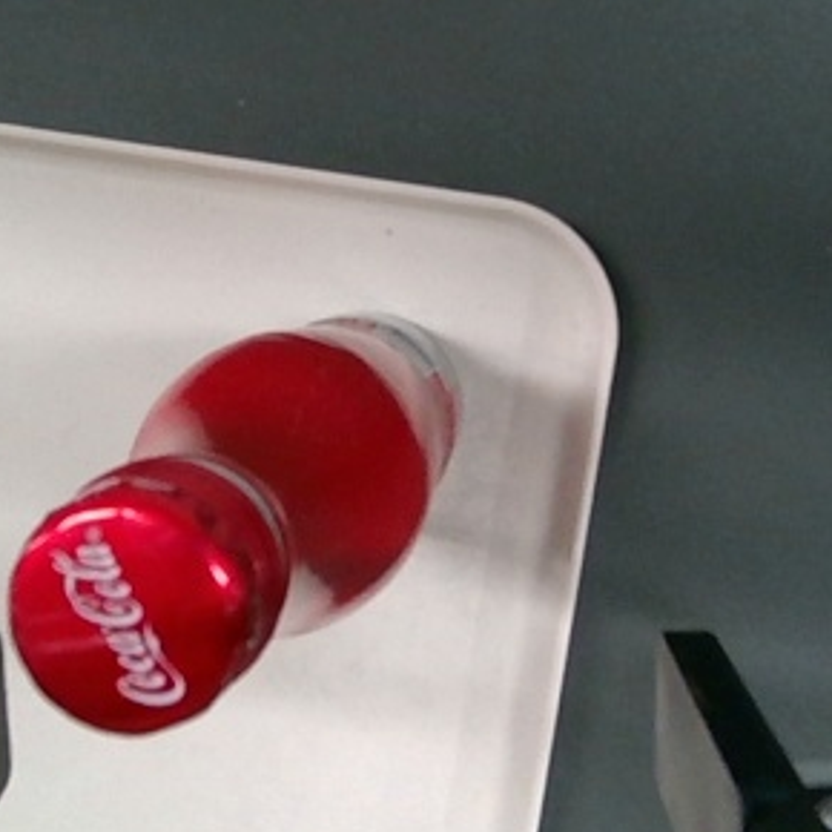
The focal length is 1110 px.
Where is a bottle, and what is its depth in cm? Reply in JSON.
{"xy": [265, 503], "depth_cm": 13.4}
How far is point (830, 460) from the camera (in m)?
0.292
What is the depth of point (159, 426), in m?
0.174
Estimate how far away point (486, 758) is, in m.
0.299
